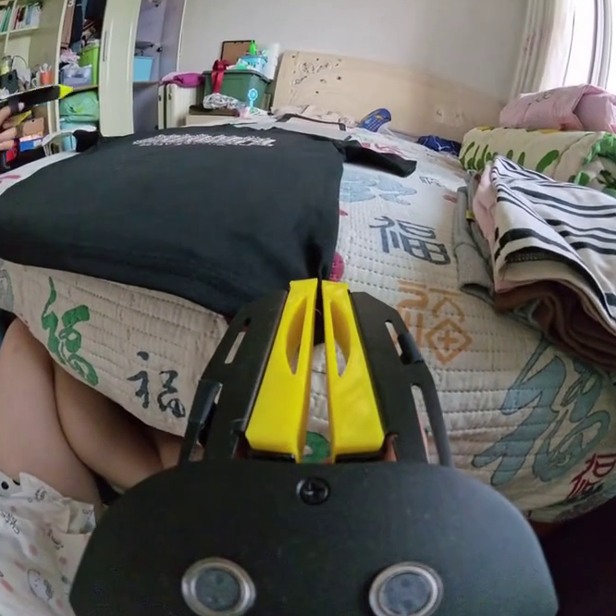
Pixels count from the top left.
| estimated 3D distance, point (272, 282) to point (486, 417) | 24.4 cm |
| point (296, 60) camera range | 232.9 cm |
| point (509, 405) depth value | 20.4 cm |
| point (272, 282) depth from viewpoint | 22.8 cm |
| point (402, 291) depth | 26.3 cm |
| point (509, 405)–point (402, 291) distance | 16.5 cm |
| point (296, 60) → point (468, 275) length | 366.8 cm |
